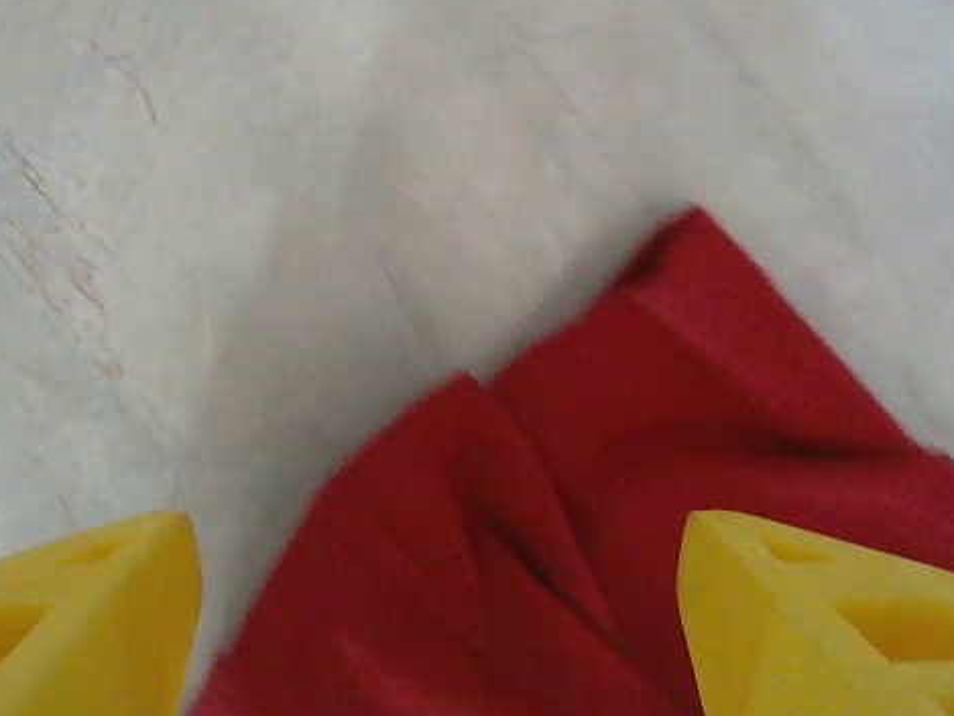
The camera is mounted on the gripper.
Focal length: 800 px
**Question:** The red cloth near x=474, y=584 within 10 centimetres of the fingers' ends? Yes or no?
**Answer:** yes

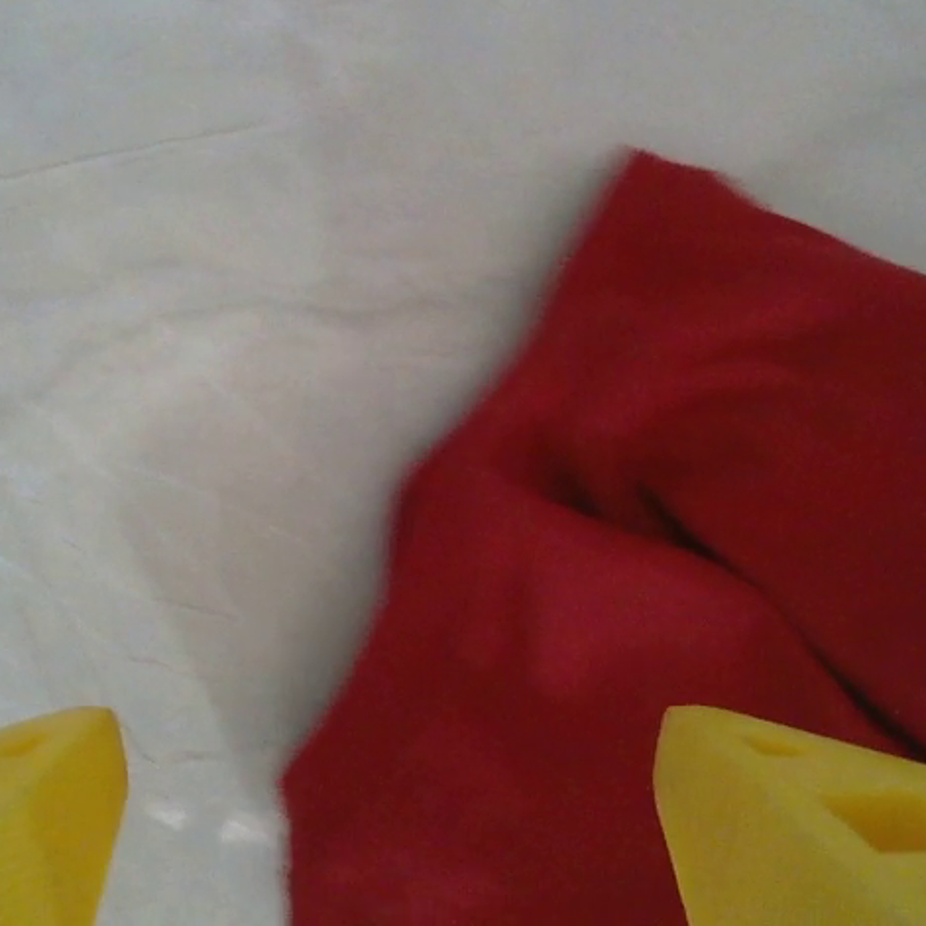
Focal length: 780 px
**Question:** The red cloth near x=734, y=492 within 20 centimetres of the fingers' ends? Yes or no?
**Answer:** yes

